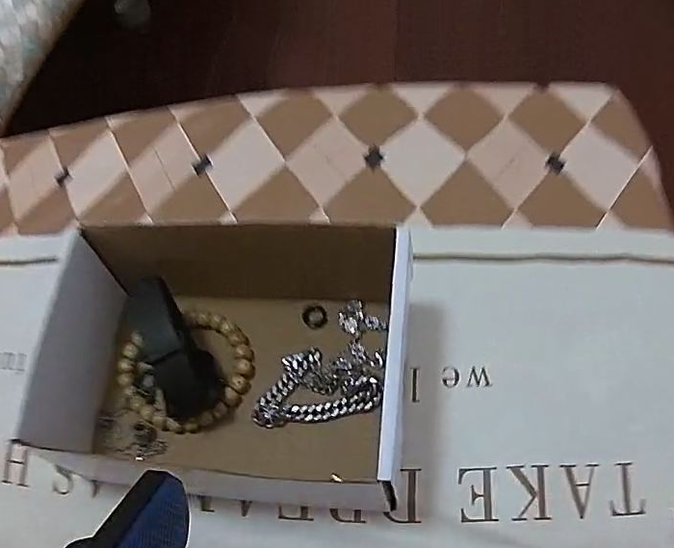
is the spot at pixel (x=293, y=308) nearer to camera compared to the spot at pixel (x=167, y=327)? no
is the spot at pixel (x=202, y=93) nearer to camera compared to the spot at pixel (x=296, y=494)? no
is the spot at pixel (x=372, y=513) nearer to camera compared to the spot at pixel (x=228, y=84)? yes
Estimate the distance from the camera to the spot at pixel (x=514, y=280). 32.6 cm
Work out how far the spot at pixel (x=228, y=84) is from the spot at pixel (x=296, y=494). 101.4 cm
